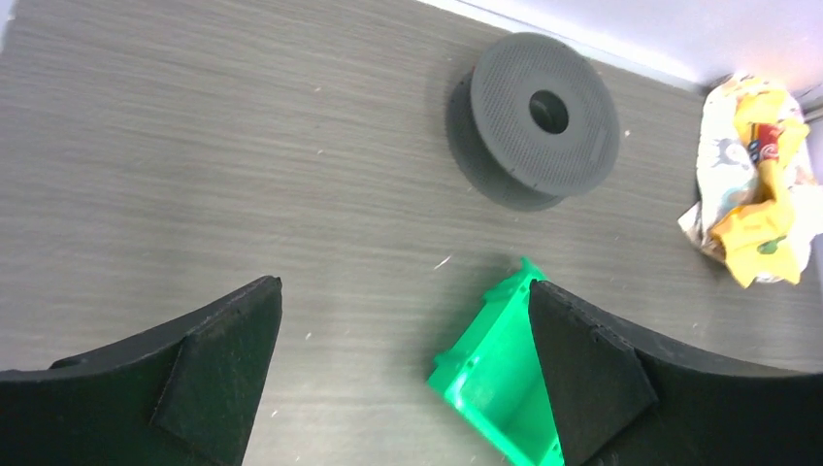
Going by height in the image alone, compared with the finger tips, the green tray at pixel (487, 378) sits lower.
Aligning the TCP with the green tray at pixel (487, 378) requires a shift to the right.
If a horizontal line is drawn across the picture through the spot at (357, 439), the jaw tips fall above it.
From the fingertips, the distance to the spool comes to 0.36 m.
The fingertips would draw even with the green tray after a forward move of 0.09 m.
